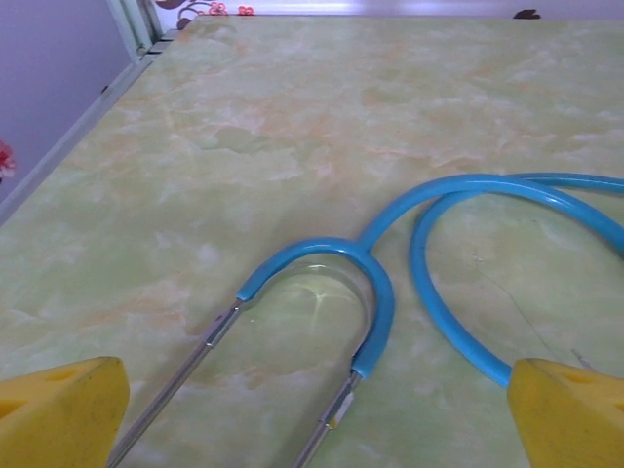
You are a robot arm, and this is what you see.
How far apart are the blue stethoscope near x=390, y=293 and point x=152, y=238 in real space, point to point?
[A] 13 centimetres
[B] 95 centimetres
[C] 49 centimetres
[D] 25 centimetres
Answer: A
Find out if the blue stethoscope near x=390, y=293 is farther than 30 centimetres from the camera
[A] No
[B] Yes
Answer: A
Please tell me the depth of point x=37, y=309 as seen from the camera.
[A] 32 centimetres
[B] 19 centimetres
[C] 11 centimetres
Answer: B
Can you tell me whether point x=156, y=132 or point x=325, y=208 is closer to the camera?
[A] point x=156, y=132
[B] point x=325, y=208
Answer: B
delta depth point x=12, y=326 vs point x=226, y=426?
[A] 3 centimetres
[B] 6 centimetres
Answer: A
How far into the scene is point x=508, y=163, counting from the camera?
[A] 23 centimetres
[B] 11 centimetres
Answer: A
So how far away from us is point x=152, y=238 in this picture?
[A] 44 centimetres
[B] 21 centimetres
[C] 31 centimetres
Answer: B
